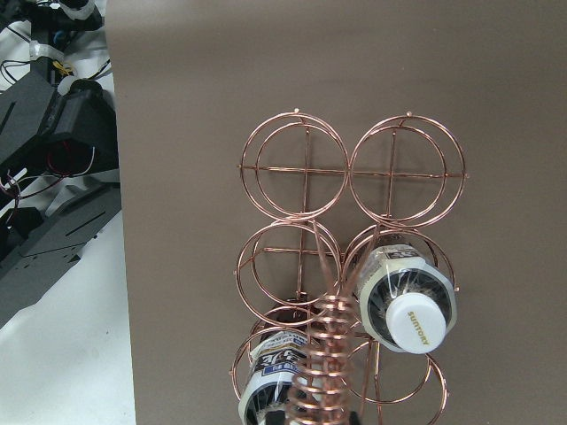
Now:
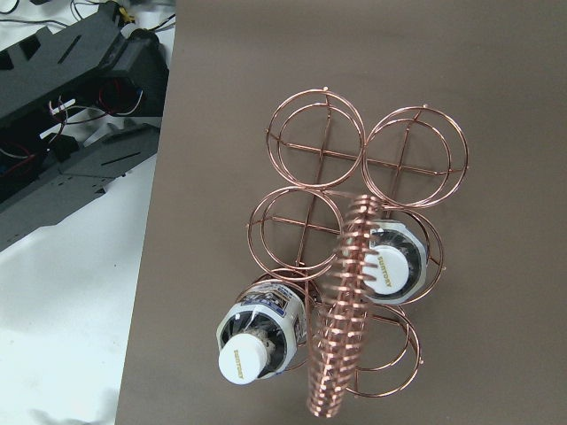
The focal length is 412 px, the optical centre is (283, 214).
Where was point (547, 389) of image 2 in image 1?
out of view
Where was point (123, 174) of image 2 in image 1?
[94, 236]
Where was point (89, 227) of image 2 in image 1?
[71, 298]
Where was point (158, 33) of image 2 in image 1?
[99, 79]
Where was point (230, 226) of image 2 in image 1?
[218, 273]
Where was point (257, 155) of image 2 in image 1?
[230, 191]
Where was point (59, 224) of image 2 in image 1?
[38, 302]
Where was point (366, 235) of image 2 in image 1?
moved
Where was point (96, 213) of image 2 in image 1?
[76, 282]
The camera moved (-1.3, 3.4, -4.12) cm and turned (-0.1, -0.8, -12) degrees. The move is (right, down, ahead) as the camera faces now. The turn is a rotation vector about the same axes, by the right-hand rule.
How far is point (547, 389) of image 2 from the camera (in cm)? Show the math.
Match in image 1: out of view, so can't triangulate
Depth ~ 44.9 cm
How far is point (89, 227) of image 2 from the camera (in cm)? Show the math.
Match in image 1: (71, 298)
Lens distortion: small
Without the rotation = (71, 298) rotated by (0.1, 0.8, 12) degrees = (66, 252)
Shift in y = 252 - 227 = 25 px
Pixels from centre = 252 - 214 = 38 px
Depth = (focal length * move down - pixels from centre * move ahead) / shift = (412 * 3.4 - 38 * (-4.12)) / 25 = (1400.8 - (-156.56)) / 25 = 1557.36 / 25 = 62.3 cm
